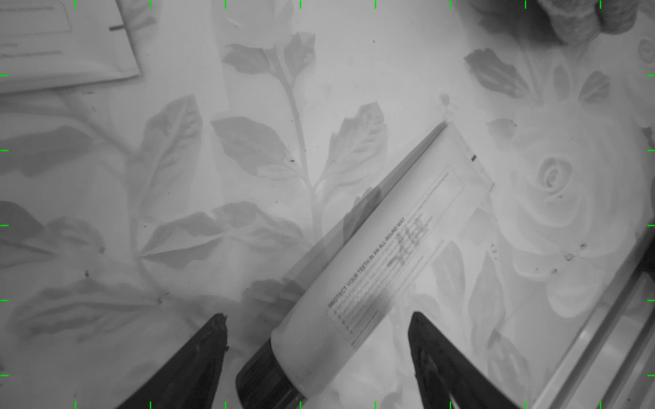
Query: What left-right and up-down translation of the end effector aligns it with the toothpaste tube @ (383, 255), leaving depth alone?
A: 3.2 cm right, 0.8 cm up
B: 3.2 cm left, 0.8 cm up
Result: A
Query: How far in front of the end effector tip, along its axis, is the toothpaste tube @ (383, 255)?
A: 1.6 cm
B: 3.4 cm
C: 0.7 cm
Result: B
